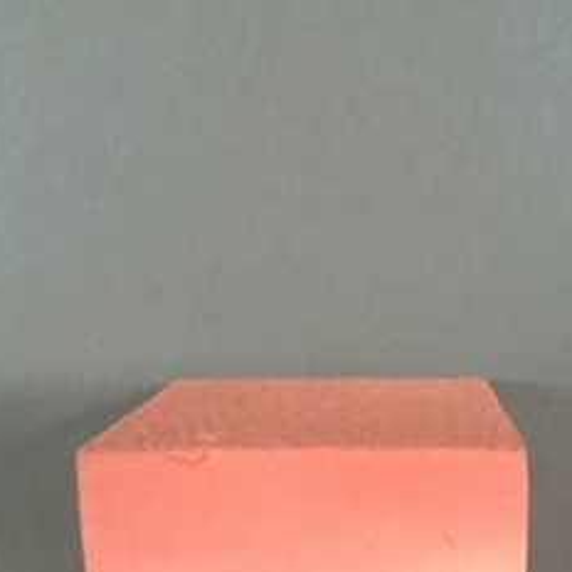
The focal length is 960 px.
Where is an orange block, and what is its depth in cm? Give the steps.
Position in the image: (306, 546)
Opposite edges: (85, 554), (526, 554)
Apparent span = 526 - 85 = 441 px
Real span: about 5.8 cm
Distance = focal length * real span / apparent span = 960 * 5.8 / 441 = 12.6 cm
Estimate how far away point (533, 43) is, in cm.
19.4
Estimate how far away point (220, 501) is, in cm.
12.3
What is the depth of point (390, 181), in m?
0.195
